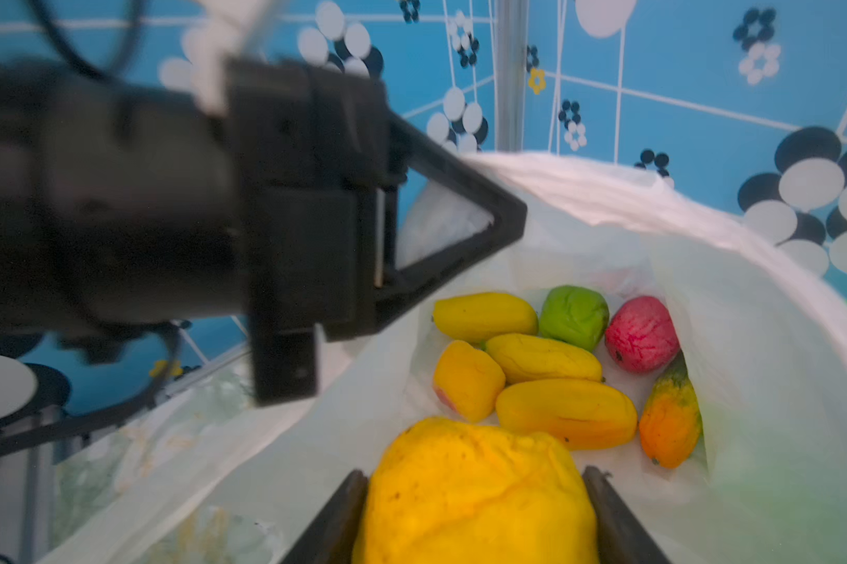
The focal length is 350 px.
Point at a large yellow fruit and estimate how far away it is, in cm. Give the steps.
Position in the image: (476, 533)
Edges: (363, 514), (594, 514)
Span in pixels = 594 - 363 = 231 px
Actual span ≈ 5.1 cm
Depth = focal length * actual span / span in pixels = 350 * 5.1 / 231 = 7.7 cm
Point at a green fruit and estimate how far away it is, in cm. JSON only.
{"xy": [573, 312], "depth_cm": 36.8}
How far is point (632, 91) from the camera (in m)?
0.501
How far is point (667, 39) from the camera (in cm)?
44.6
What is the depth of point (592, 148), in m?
0.581
